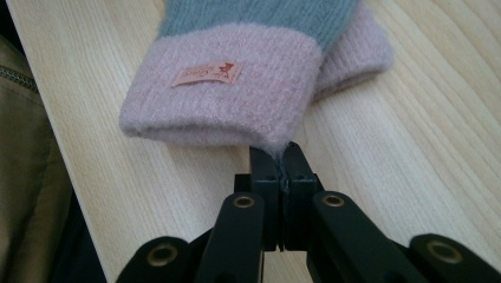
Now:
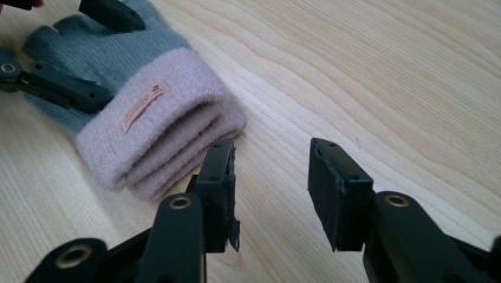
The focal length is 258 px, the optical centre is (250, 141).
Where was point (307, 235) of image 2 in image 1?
[418, 207]
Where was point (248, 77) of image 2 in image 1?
[394, 12]
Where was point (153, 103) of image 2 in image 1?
moved
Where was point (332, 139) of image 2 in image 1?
[475, 115]
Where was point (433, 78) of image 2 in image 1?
out of view
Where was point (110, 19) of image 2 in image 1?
moved
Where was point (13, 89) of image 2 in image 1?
moved
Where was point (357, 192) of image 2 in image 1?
on the gripper
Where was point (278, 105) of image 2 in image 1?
[421, 57]
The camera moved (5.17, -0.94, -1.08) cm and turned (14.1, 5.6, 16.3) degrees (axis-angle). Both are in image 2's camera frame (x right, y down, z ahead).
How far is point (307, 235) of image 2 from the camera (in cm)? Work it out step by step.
In image 1: (418, 207)
Lens distortion: small
With the camera's turn undone = (418, 207) rotated by (-14.1, -5.6, -16.3) degrees = (415, 224)
Disparity in x = 415 - 307 = 108 px
Pixels from centre = 415 - 250 = 165 px
Depth = (focal length · move right - pixels from centre · move ahead) / disparity = (258 · 5.17 - 165 · (-1.08)) / 108 = (1333.86 - (-178.2)) / 108 = 1512.06 / 108 = 14.0 cm
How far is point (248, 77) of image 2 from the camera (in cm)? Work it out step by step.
In image 1: (394, 12)
Lens distortion: small
With the camera's turn undone = (394, 12) rotated by (-14.1, -5.6, -16.3) degrees = (323, 60)
Disparity in x = 323 - 248 = 75 px
Pixels from centre = 323 - 250 = 73 px
Depth = (focal length · move right - pixels from centre · move ahead) / disparity = (258 · 5.17 - 73 · (-1.08)) / 75 = (1333.86 - (-78.84)) / 75 = 1412.7 / 75 = 18.8 cm
